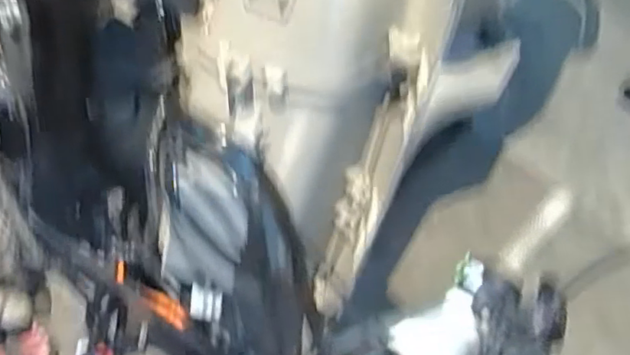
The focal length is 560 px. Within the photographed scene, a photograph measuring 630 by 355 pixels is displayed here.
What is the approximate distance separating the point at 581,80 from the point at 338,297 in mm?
1389

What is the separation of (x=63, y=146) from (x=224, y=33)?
0.156 metres

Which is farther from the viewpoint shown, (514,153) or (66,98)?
(514,153)

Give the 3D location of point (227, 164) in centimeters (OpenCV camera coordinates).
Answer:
(-4.8, -0.7, 29.8)

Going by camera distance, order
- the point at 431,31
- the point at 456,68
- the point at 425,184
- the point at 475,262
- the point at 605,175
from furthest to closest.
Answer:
the point at 605,175, the point at 425,184, the point at 456,68, the point at 475,262, the point at 431,31

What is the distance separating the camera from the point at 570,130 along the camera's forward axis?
1.453m

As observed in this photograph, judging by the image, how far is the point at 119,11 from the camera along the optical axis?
1.254 feet

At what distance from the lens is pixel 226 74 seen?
11.55 inches

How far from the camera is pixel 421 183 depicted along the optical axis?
1.176 metres

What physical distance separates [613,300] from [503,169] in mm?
345

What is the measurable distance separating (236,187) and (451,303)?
0.430 m

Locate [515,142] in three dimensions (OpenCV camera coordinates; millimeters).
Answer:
(476, -83, 1407)

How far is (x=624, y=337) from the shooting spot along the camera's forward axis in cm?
118.5

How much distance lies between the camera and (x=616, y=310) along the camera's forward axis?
1.210m

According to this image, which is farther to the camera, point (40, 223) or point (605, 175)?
point (605, 175)

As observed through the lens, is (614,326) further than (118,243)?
Yes

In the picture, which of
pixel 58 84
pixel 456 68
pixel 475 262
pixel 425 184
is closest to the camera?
pixel 58 84

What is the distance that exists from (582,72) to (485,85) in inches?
31.05

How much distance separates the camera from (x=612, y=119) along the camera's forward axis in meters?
1.521

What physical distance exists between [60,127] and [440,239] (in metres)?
1.058

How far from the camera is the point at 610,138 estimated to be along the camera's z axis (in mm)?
1481

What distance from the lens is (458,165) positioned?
122.9 cm

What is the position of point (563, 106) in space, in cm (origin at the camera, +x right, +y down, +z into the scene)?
(61.6, -17.8, 148.2)
